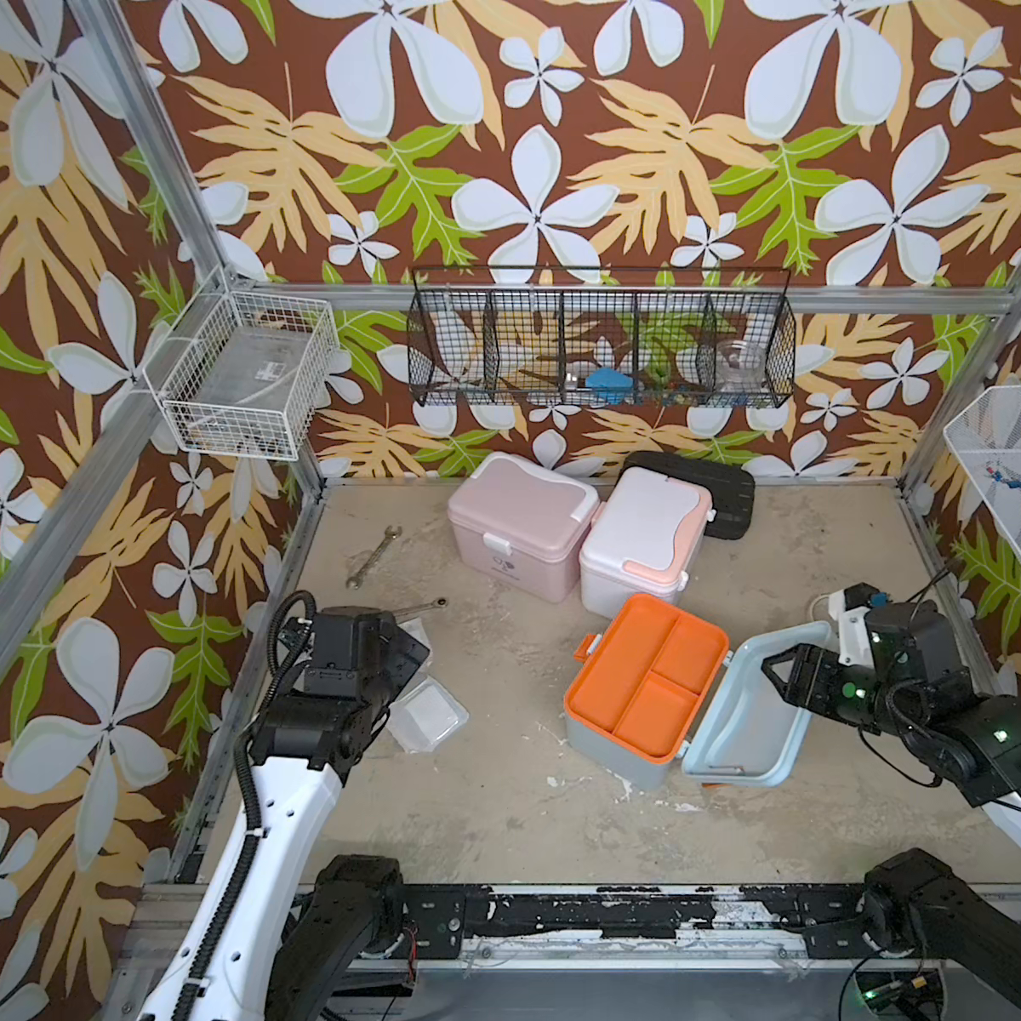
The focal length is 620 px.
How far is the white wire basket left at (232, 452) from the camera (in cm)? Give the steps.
Endpoints: (167, 447), (297, 458)
Physical span ≈ 16.1 cm
Span in the image = √((297 - 167)² + (458 - 447)²) = 130 px
Distance = focal length · physical span / span in the image = 620 · 16.1 / 130 = 76.8 cm
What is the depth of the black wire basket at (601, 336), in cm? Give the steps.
Endpoints: (601, 267), (601, 405)
Physical span ≈ 21.1 cm
Span in the image = 405 - 267 = 138 px
Distance = focal length · physical span / span in the image = 620 · 21.1 / 138 = 94.8 cm
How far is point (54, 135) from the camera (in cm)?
66.0
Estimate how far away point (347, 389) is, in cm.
109.8
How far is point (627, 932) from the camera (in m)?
0.763
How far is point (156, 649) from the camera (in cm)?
80.8
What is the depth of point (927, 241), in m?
0.896
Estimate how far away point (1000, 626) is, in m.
1.007
